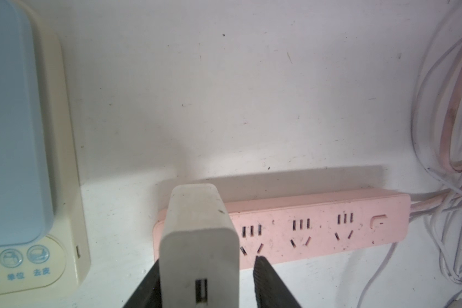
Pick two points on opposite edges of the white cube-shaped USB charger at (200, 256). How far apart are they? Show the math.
True size ≈ 3.0 cm
Edge pixels: (160, 256), (238, 256)
Size in the image = 238 - 160 = 78 px
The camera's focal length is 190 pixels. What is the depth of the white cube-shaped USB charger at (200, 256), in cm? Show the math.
Depth = focal length · true size / size in the image = 190 · 3.0 / 78 = 7.3 cm
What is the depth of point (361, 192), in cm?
17.9
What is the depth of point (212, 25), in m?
0.144
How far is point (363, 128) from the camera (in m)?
0.183
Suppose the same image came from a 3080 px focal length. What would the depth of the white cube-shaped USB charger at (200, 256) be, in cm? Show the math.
Depth = focal length · true size / size in the image = 3080 · 3.0 / 78 = 118.5 cm
